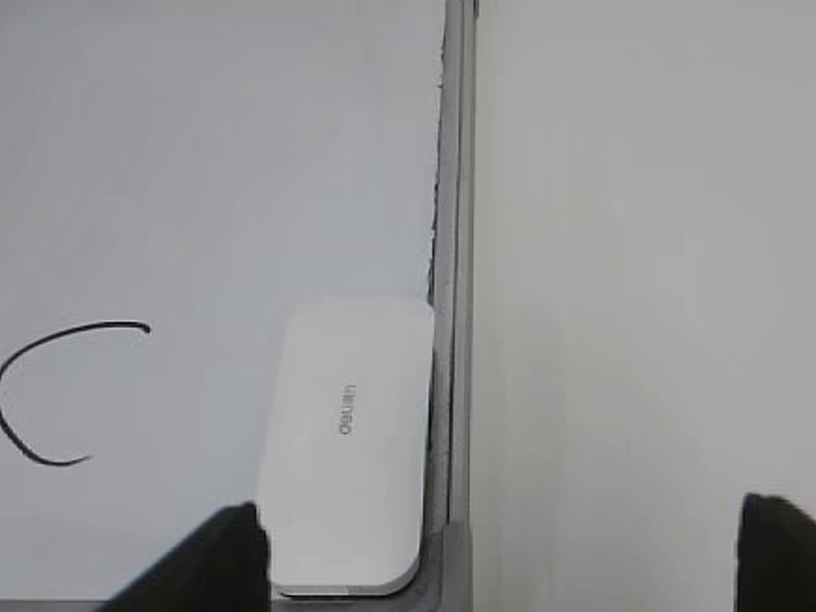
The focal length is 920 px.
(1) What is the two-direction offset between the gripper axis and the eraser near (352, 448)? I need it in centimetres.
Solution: Left 5.2 cm, down 9.4 cm
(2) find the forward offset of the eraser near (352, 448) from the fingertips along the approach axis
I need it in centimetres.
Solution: Roughly 20.1 cm
